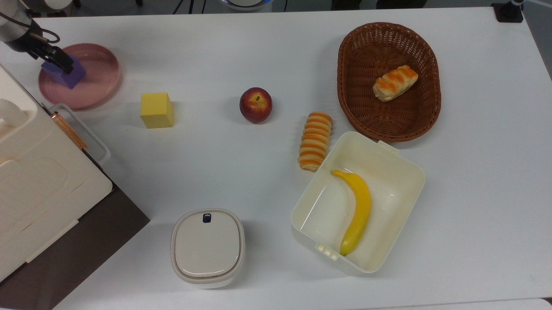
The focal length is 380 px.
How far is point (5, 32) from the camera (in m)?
0.724
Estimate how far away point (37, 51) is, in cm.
83.5
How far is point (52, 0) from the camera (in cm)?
65.7
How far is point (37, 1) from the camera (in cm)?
65.1
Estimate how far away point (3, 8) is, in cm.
69.1
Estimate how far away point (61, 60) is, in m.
0.844
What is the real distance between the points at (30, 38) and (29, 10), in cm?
6.0
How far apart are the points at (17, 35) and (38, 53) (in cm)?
9.2
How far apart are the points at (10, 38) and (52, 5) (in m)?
0.153
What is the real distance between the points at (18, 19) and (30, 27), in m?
0.045
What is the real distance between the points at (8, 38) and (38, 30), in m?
0.067
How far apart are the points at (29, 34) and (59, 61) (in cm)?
7.7
